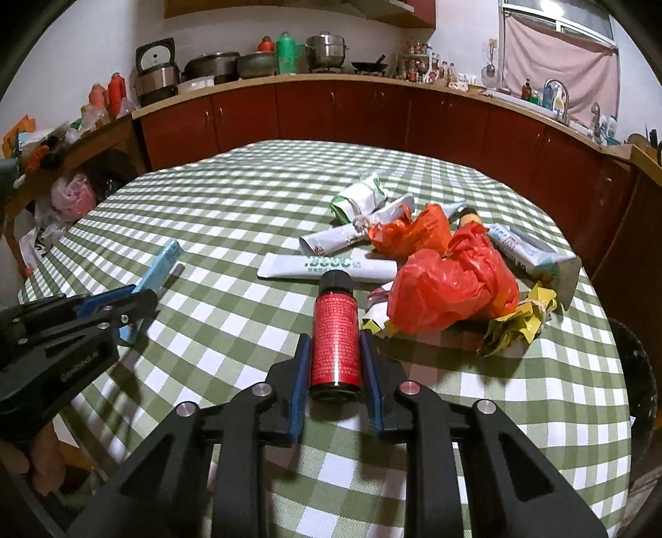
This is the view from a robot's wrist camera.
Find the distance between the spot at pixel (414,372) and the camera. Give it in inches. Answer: 4.8
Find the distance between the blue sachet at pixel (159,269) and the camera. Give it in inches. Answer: 6.2
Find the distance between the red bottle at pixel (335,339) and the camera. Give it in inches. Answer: 4.4
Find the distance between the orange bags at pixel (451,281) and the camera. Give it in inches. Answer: 3.8
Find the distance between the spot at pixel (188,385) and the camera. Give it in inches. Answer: 4.6
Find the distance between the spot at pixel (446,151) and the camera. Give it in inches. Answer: 60.4
